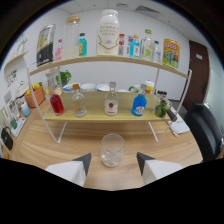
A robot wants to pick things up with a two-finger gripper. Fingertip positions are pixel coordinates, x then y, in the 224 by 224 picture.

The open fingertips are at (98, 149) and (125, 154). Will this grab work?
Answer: Yes

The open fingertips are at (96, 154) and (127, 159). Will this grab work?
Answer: No

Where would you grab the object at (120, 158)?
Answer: [[97, 145], [127, 148]]

